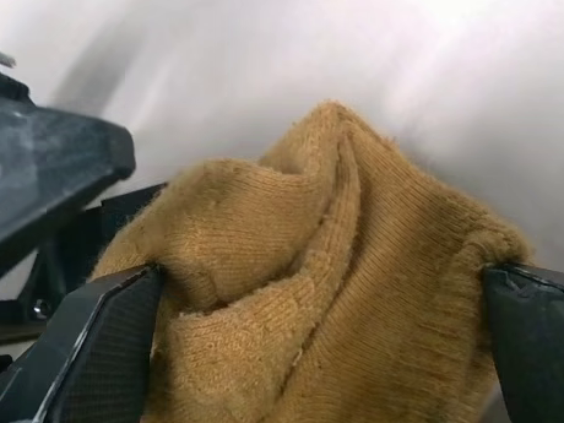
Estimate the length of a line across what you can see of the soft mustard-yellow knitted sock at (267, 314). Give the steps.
True size ≈ 8.0 cm
Edges: (99, 263), (490, 383)
Apparent size = sqrt((490 - 99)^2 + (383 - 263)^2) = 409 px
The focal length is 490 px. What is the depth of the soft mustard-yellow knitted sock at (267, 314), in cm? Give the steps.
Distance from the camera = focal length * true size / apparent size = 490 * 8.0 / 409 = 9.6 cm
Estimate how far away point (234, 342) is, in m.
0.088
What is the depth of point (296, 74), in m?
0.171
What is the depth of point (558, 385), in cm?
6.8
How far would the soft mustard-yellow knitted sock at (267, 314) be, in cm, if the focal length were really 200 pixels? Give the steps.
Distance from the camera = focal length * true size / apparent size = 200 * 8.0 / 409 = 3.9 cm
